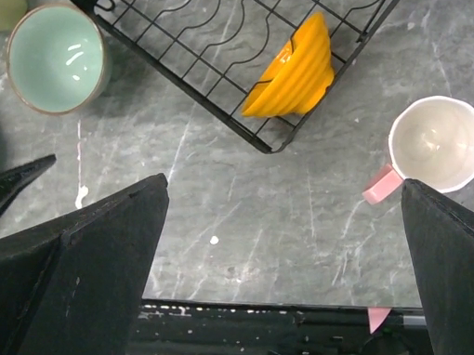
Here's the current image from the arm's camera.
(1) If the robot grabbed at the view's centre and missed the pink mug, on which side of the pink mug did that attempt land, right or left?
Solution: Left.
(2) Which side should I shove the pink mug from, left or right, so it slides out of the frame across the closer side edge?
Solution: Left.
